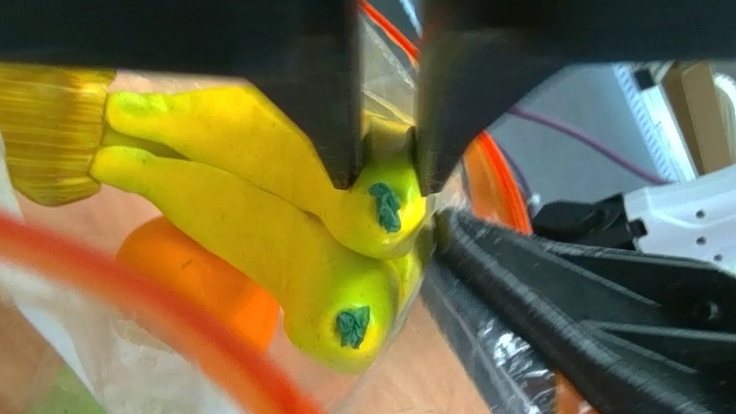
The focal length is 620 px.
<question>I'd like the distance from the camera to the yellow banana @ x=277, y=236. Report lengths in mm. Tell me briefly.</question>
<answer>Around 151 mm.</answer>
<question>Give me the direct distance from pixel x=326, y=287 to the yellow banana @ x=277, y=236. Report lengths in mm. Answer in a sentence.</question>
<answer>It's about 22 mm.</answer>
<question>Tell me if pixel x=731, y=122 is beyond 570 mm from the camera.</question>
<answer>Yes.</answer>
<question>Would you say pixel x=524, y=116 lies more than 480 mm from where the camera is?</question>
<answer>Yes.</answer>
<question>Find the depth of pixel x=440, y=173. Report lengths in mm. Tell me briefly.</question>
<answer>126 mm from the camera.</answer>
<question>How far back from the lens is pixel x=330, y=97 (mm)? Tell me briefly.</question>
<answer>Somewhere near 88 mm.</answer>
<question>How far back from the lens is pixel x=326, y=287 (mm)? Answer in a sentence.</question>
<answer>The camera is 137 mm from pixel x=326, y=287.</answer>
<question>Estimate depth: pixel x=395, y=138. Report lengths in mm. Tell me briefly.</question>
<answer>Maybe 134 mm.</answer>
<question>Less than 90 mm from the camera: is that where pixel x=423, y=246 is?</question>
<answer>No.</answer>
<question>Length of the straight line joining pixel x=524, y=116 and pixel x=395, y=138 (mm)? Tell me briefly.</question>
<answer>roughly 540 mm</answer>
